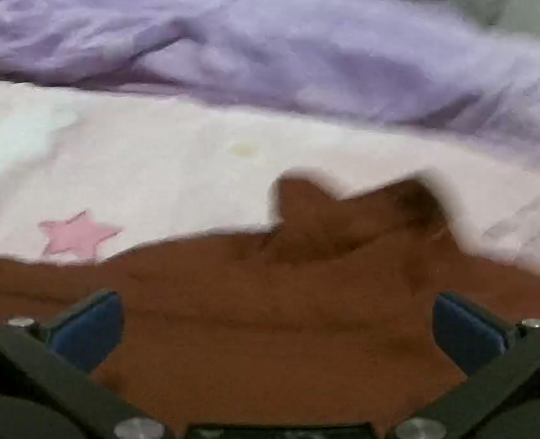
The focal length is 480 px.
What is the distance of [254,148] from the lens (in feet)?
1.602

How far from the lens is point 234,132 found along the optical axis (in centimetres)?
50.9

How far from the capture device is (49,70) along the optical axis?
0.487 m

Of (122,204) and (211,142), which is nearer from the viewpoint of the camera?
(122,204)

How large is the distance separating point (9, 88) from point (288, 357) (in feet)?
1.416

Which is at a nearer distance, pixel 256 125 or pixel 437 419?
pixel 437 419

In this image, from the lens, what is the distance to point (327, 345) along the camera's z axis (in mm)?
275

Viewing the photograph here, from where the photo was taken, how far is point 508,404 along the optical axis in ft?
0.227

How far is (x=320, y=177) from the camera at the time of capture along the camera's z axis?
1.537 feet

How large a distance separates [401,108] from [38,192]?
0.442 meters

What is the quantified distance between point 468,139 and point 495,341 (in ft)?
1.849

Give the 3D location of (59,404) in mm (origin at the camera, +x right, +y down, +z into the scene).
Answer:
(-34, 30, 68)

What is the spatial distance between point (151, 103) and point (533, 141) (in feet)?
1.683

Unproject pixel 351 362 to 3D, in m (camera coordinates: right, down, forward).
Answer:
(0.046, 0.083, 0.268)

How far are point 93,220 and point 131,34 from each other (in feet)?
0.977

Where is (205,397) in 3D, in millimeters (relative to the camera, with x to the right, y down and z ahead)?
(-32, 89, 228)

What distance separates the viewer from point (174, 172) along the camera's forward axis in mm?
420

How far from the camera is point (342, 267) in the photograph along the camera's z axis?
1.083 ft

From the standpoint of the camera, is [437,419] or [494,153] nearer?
[437,419]

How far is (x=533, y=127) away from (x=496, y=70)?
17.4 centimetres

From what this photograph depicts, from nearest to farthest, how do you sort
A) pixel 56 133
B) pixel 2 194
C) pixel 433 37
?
1. pixel 2 194
2. pixel 56 133
3. pixel 433 37

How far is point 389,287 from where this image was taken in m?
0.325

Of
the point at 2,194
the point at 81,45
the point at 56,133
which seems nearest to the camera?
the point at 2,194
